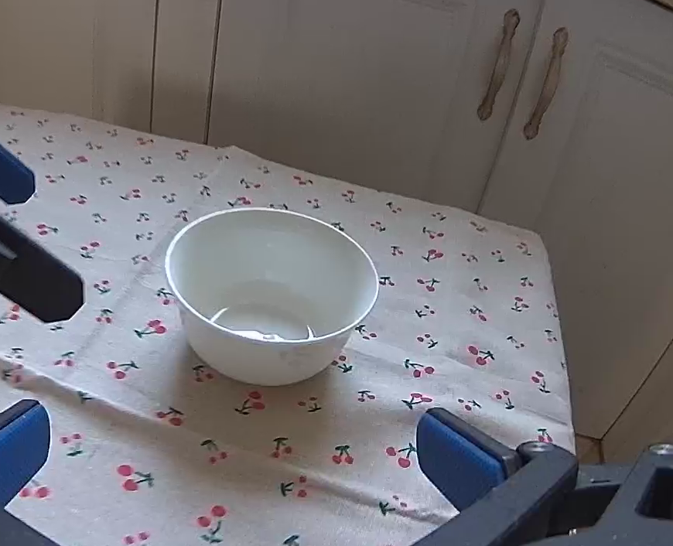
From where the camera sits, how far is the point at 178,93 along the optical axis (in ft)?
2.41

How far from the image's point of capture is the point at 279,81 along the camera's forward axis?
0.70 m

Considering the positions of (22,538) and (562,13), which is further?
(562,13)

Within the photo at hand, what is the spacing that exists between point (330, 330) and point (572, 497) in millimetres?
241

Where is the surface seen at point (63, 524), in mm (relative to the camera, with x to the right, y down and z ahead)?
(-110, 107, 205)

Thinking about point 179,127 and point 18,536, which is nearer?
point 18,536

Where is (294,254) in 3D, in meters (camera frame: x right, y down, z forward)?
(-0.024, -0.011, 0.334)

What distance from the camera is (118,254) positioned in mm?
357

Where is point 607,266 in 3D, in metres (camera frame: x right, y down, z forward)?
(0.384, -0.009, 0.749)

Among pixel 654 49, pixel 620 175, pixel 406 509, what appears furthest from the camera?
pixel 620 175

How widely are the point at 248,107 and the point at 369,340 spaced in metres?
0.49

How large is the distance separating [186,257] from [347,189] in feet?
0.69

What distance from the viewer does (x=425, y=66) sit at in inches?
26.00

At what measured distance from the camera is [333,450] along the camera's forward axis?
268 millimetres

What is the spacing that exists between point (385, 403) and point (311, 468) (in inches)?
2.28

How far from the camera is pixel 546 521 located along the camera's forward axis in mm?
79

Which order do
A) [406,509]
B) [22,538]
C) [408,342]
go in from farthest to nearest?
[408,342] → [406,509] → [22,538]

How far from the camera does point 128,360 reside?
0.29m

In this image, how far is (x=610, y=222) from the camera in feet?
2.34

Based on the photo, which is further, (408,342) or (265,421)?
(408,342)

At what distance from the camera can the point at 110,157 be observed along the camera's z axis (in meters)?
0.46

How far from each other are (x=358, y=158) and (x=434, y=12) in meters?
0.22

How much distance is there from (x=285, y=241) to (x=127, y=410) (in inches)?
5.26
